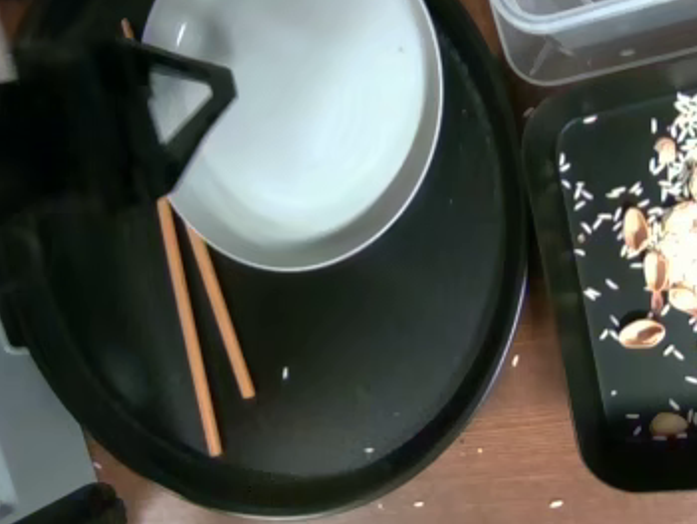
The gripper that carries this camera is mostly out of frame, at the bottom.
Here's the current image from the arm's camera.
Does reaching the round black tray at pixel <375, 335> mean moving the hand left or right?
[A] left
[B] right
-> A
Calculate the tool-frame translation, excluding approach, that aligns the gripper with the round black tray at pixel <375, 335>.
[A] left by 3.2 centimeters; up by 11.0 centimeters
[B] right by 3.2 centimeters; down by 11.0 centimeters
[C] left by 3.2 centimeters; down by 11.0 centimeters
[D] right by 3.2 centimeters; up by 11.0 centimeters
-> C
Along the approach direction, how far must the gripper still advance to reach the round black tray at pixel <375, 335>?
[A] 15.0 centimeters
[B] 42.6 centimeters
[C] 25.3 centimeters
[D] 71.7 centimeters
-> C
